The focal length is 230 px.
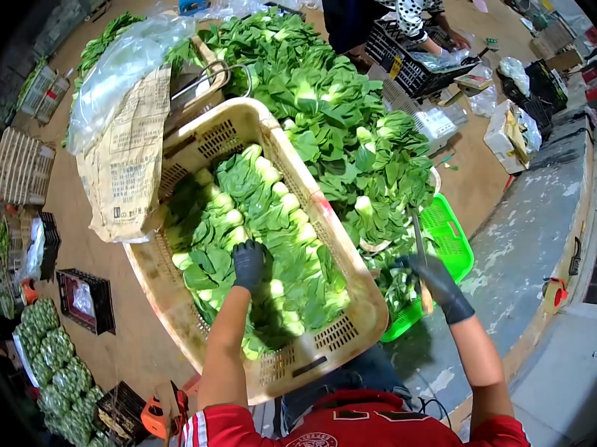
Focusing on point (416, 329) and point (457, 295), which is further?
point (416, 329)

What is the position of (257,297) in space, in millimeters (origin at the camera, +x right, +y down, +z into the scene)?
(-122, 217, 647)

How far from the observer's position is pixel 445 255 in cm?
118.6

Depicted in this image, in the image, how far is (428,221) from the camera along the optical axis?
119.6 cm

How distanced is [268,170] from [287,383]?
23.05 inches

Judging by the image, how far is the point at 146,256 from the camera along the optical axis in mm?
501

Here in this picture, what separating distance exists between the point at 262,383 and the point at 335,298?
329mm

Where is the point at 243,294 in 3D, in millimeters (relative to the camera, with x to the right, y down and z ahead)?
(-125, 157, 485)

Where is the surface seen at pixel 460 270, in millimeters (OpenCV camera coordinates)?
(917, 274, 1051)

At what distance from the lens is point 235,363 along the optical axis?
31.4 centimetres

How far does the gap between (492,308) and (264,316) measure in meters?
0.907

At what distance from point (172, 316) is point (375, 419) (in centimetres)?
48.8

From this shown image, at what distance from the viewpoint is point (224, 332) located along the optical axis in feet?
1.196

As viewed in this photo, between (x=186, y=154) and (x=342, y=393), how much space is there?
27.42 inches

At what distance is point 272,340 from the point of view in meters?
0.637

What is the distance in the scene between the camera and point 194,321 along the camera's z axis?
0.542 m

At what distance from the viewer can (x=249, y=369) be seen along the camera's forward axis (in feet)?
1.918

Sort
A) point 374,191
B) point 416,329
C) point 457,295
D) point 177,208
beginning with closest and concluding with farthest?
point 457,295
point 177,208
point 374,191
point 416,329

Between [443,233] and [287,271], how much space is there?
0.990m

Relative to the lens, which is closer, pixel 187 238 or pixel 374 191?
pixel 187 238

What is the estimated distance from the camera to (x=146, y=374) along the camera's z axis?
1.181m

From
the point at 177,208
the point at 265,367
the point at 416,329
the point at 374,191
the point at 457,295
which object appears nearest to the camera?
the point at 457,295
